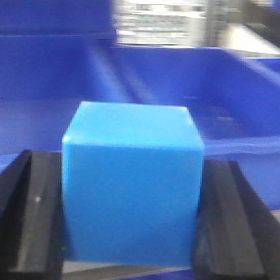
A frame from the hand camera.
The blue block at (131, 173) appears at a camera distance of 10cm.
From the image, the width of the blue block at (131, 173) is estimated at 4cm.
